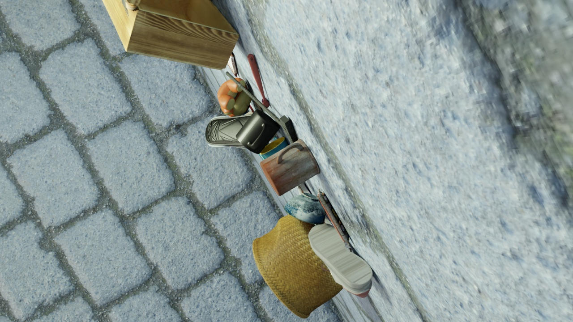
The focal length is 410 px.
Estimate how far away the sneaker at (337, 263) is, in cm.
103.1
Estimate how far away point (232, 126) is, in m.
1.175
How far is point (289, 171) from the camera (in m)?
0.843
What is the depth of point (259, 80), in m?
0.946
